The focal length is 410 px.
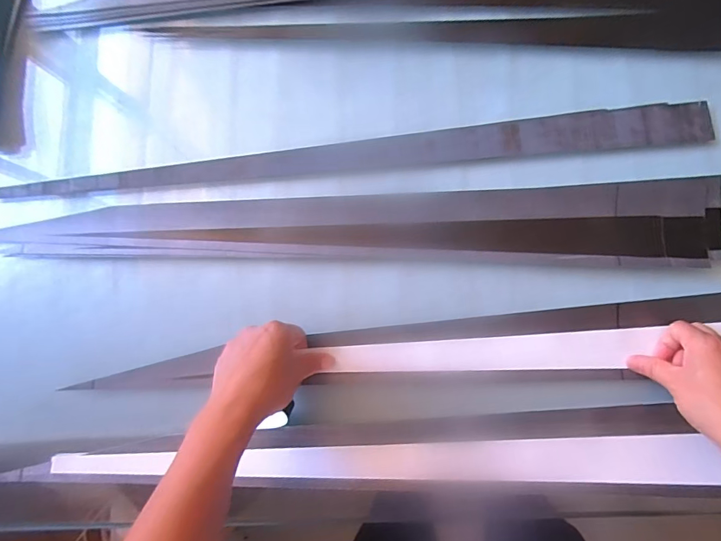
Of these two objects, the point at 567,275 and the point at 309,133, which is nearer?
the point at 567,275

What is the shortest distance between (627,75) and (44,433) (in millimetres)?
797

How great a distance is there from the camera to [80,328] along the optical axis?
1.707 feet

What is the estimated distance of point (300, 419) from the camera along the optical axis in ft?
1.478

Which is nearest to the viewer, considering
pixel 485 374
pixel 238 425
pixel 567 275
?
pixel 238 425

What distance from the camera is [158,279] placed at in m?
0.517

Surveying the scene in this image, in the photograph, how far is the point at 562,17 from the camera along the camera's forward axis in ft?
1.566

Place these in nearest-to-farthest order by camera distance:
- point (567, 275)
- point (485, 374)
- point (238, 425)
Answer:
point (238, 425)
point (567, 275)
point (485, 374)

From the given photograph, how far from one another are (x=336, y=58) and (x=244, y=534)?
1283 mm

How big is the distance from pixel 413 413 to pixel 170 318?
31.0 cm

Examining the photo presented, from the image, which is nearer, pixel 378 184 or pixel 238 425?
pixel 238 425

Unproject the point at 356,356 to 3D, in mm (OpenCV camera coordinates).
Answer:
(-2, 96, 460)

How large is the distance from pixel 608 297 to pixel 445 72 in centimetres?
32.7

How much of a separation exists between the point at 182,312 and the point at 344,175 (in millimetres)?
251

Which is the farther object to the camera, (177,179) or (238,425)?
(177,179)

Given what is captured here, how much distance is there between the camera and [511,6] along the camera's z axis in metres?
0.489

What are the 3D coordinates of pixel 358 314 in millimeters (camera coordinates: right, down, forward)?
(0, 50, 472)

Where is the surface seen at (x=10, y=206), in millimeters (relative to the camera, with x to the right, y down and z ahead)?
(-438, -80, 578)

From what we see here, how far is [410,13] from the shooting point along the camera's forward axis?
519 millimetres

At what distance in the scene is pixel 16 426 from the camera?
51.7cm

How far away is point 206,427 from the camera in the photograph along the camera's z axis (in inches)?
13.36

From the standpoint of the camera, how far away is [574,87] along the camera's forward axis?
47.7 cm

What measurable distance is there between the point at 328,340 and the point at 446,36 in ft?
1.303
